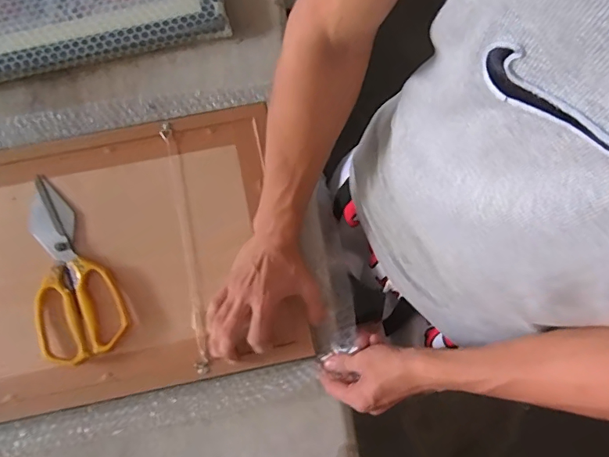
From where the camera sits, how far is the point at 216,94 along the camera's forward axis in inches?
24.01

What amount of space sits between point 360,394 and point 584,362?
0.209 m

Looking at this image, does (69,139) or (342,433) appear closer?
(342,433)

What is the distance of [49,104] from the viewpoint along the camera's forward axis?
2.013ft

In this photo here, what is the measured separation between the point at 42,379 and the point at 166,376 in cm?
14.0

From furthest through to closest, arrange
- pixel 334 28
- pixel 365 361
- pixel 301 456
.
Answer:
pixel 301 456 > pixel 365 361 > pixel 334 28

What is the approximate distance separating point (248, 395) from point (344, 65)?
0.368 m

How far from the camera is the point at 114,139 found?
0.585m

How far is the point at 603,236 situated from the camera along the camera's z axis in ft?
0.661

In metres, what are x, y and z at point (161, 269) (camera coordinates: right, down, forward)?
(-0.168, 0.048, 0.547)

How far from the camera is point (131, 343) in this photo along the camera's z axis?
1.726 ft

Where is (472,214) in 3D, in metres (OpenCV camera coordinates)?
(0.103, -0.008, 0.281)

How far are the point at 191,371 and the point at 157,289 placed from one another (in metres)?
0.102

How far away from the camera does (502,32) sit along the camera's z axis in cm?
19.0

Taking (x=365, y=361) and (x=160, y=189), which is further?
(x=160, y=189)

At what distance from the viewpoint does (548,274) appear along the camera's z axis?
0.880 feet

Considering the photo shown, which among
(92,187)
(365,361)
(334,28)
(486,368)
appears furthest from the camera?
(92,187)

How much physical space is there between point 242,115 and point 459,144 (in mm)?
360

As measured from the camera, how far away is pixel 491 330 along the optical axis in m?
0.429

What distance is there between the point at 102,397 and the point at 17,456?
4.51 inches

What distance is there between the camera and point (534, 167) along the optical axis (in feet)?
0.747

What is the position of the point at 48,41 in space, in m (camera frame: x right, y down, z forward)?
(-0.334, -0.245, 0.612)

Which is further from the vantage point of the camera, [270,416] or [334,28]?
[270,416]
